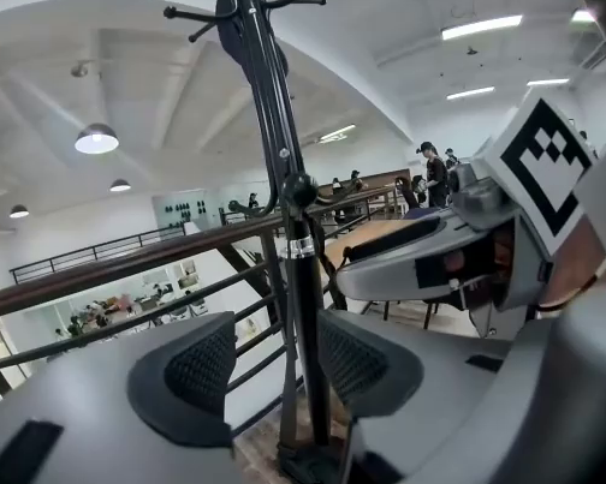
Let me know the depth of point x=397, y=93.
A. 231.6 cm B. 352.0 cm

B

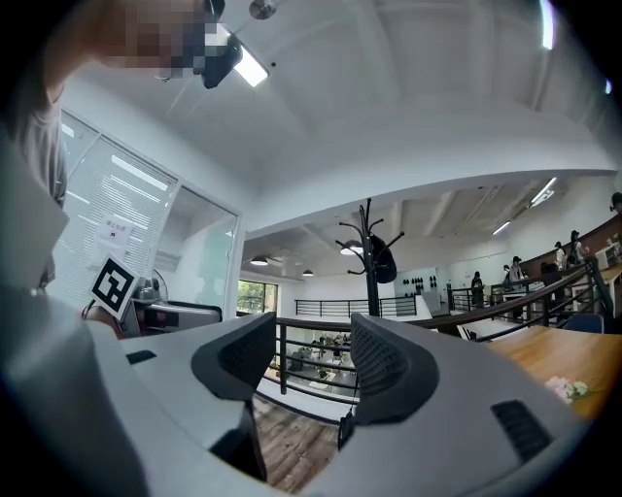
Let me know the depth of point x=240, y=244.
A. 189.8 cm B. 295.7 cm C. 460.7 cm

A

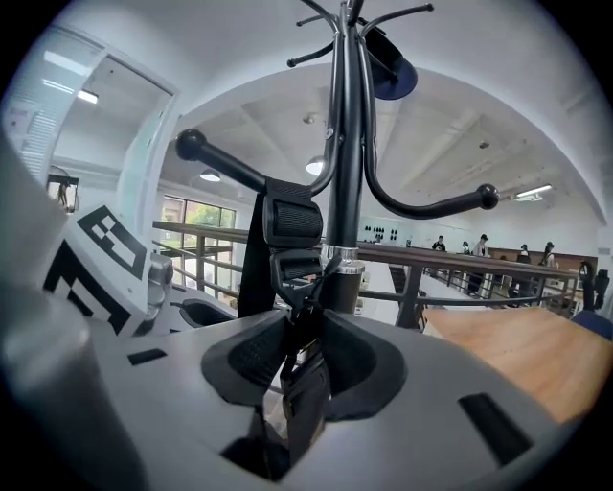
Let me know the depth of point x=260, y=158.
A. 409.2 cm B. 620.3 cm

A

